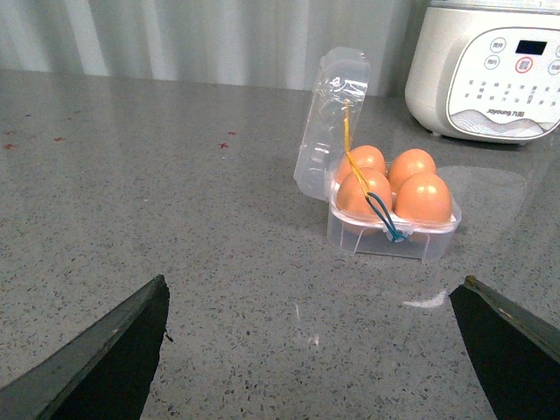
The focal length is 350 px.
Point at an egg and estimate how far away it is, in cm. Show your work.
Position in the image: (423, 200)
Edges: (423, 172), (423, 220)
Size in pixels = 220 − 172 = 48 px
True size ≈ 3.6 cm
Depth = focal length × true size / size in pixels = 350 × 3.6 / 48 = 26.2 cm
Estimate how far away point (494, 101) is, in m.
0.435
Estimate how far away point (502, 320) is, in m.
0.081
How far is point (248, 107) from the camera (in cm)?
59.9
